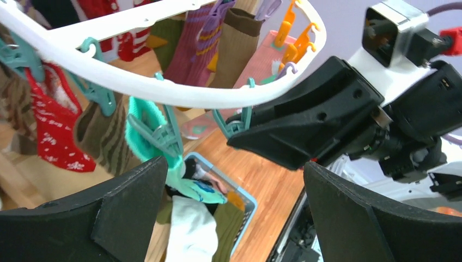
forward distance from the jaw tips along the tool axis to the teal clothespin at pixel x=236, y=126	56 mm
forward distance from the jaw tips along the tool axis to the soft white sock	43 mm
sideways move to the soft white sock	left: 76 mm
